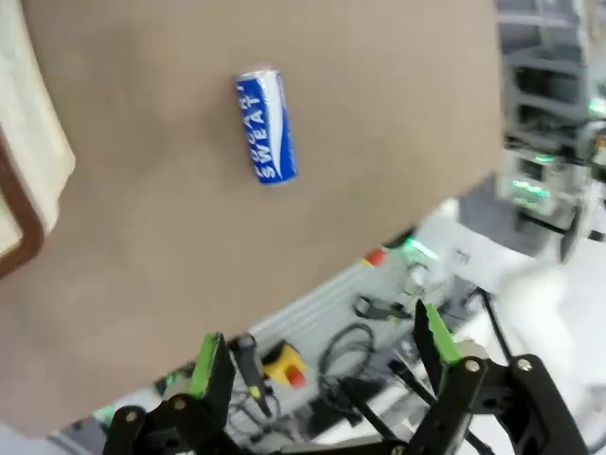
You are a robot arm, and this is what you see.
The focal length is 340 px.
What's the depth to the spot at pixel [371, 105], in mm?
486 millimetres
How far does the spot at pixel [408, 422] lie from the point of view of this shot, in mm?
1085 millimetres
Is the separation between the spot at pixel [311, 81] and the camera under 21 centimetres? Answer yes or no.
No
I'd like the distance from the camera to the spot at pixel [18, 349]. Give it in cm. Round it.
34 centimetres
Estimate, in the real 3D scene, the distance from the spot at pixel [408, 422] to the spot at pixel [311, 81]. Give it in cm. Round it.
117 centimetres
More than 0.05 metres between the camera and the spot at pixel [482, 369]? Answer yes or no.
Yes
